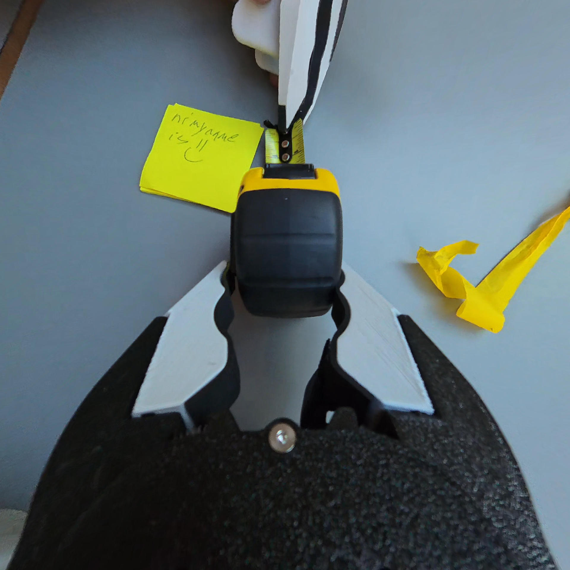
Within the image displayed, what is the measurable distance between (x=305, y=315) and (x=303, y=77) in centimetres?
15.8

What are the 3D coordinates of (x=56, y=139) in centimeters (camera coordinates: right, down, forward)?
(-18.1, -11.5, 19.0)

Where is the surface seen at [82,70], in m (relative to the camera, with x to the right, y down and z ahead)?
(-0.170, -0.180, 0.200)

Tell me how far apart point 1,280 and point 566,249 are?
41.9cm

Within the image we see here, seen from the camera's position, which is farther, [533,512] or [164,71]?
[164,71]

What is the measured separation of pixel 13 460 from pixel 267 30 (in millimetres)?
317

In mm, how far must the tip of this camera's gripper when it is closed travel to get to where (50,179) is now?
194

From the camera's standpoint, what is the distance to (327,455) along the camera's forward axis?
4.9cm

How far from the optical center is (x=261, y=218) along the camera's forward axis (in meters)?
0.10

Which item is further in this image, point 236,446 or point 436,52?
point 436,52

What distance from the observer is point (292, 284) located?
0.325 ft

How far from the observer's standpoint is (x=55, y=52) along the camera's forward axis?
7.98 inches

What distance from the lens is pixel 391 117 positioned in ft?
0.65

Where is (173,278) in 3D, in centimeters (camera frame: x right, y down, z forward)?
(-8.1, -0.5, 17.3)

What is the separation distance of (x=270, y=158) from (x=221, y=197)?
4.8 cm

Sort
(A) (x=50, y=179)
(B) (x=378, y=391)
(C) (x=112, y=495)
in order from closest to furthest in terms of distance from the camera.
(C) (x=112, y=495)
(B) (x=378, y=391)
(A) (x=50, y=179)

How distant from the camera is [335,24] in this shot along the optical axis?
17.5 cm

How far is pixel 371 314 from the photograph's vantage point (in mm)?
91

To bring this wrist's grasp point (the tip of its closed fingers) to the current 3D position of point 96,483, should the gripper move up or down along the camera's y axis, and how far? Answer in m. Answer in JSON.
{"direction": "down", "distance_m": 0.055}

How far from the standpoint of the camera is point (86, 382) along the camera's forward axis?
161mm

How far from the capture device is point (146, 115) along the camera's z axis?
0.20 m

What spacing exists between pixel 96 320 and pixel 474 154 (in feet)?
1.03

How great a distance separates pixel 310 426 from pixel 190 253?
0.481 feet

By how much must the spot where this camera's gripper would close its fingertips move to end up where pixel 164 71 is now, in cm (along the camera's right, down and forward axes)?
(-10.1, -16.5, 4.9)

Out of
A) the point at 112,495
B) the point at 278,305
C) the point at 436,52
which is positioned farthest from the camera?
the point at 436,52

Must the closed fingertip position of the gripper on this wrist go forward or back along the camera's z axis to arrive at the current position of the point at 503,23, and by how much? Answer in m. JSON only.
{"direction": "forward", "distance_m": 0.064}

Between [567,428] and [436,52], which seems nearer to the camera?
[567,428]
